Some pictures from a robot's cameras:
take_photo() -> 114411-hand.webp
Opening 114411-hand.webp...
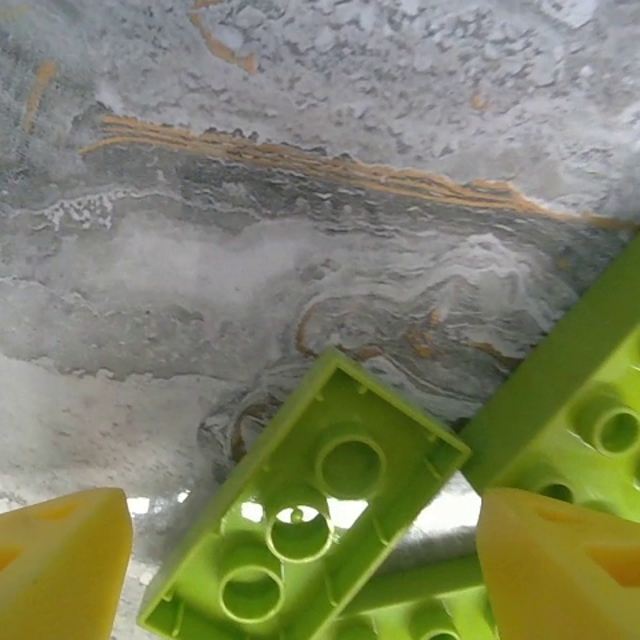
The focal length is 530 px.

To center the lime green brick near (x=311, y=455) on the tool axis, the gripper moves 0.2 cm right and 0.5 cm up.
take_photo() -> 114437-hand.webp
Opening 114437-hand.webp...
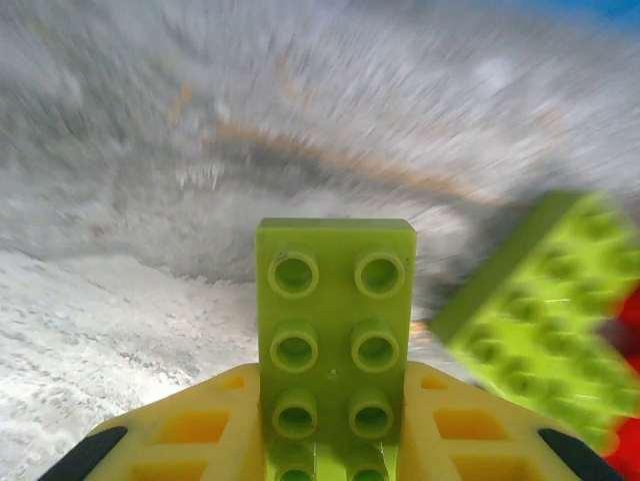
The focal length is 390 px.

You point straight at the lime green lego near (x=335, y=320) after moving 0.1 cm right and 2.4 cm up.
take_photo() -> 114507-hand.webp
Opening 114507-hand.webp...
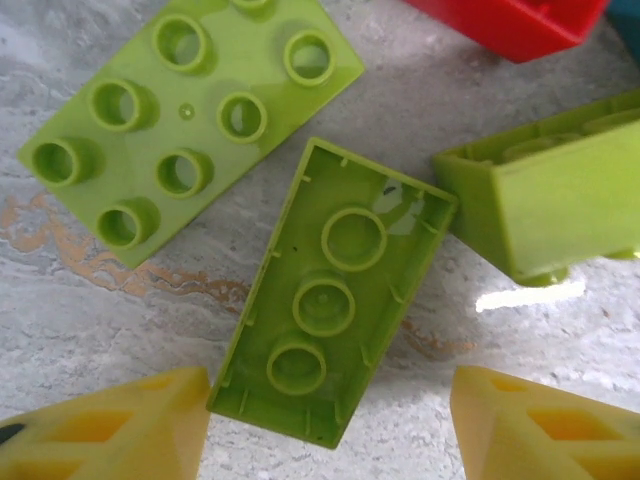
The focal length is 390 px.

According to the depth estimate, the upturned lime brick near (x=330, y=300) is 8.6 cm from the camera.
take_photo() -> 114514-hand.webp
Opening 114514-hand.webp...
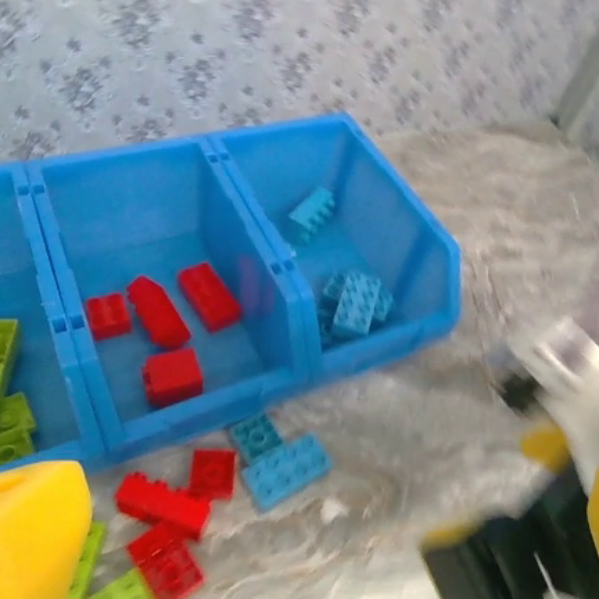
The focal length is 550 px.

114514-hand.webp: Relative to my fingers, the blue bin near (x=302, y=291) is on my left.
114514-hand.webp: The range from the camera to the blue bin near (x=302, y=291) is 40.2 cm.
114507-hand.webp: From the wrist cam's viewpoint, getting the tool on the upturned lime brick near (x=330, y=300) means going up.
